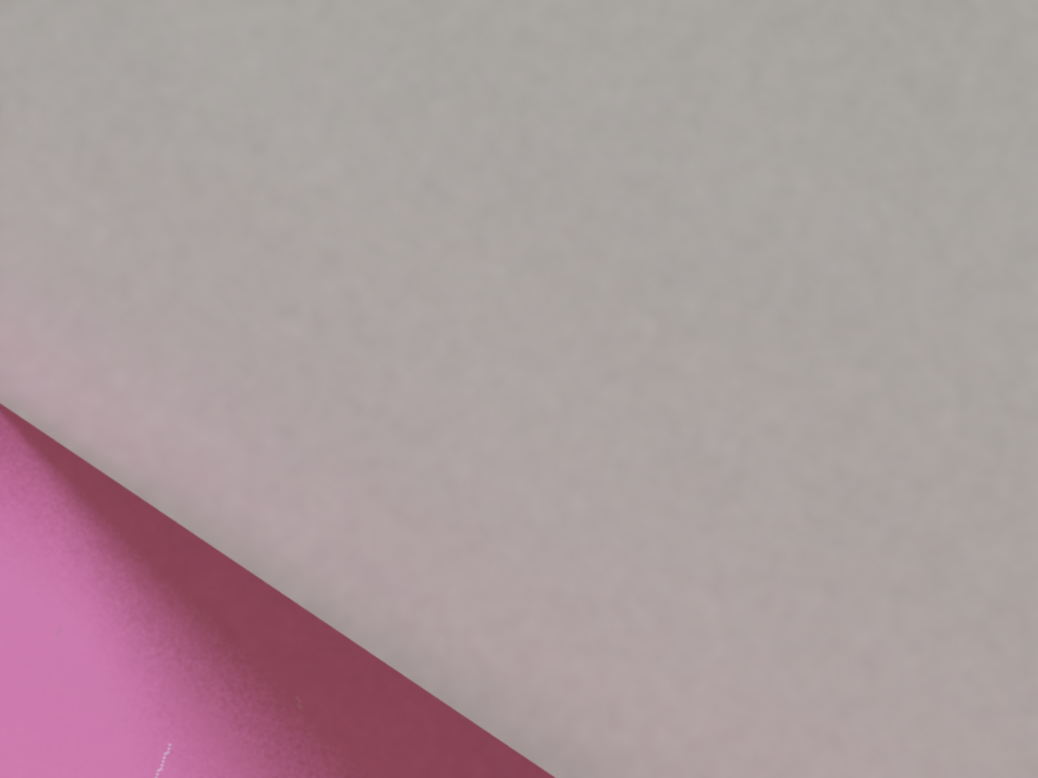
What's the 3D distance the point at column 362, row 275 to the point at column 740, row 369?
A. 116 millimetres B. 220 millimetres C. 61 millimetres
C
how far is it the point at column 140, row 108 to the point at column 13, row 47
A. 23 millimetres B. 49 millimetres
A
Depth estimate for the point at column 740, row 369, please.
A. 278 millimetres B. 600 millimetres
A
Please tell me whether the point at column 362, row 275 or the point at column 998, row 371 is farther from the camera.
A. the point at column 998, row 371 B. the point at column 362, row 275
B
What depth does the camera see the point at column 13, row 47 at?
A. 682 millimetres B. 333 millimetres
B
